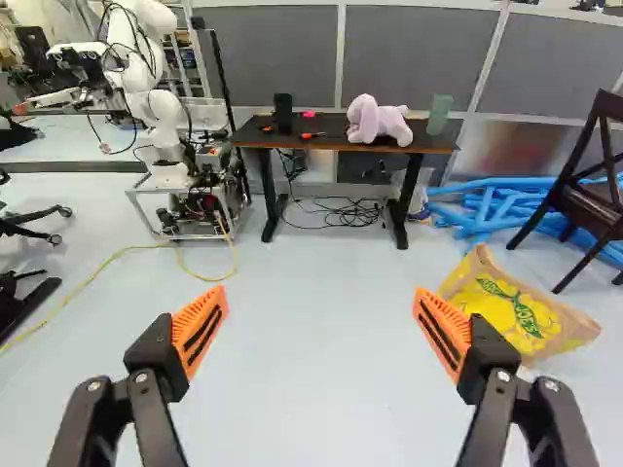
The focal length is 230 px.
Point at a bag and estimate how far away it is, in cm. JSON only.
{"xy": [526, 316], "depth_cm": 92.1}
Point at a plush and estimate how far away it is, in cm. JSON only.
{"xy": [383, 121], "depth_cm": 102.2}
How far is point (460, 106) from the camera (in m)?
1.469
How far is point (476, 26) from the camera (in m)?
1.203
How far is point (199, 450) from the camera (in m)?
0.749
